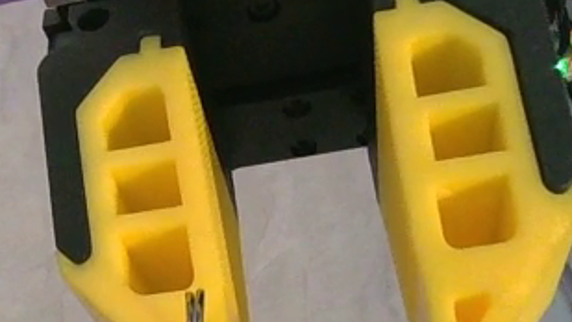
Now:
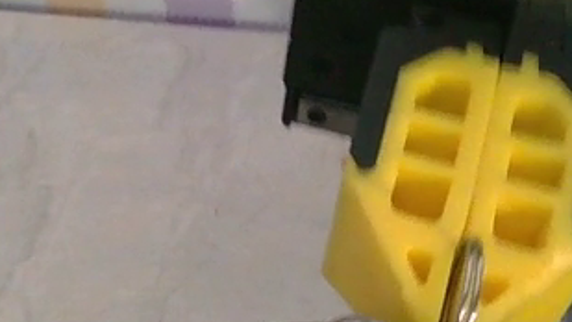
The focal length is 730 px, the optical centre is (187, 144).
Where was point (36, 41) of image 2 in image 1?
out of view
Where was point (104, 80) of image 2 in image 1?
out of view
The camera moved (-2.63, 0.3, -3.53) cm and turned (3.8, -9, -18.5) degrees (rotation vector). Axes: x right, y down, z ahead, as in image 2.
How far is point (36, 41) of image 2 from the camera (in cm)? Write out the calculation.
In image 1: out of view, so can't triangulate
Depth by eye ≈ 85.1 cm
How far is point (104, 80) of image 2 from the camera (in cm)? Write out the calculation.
In image 1: out of view, so can't triangulate
Depth by eye ≈ 75.7 cm
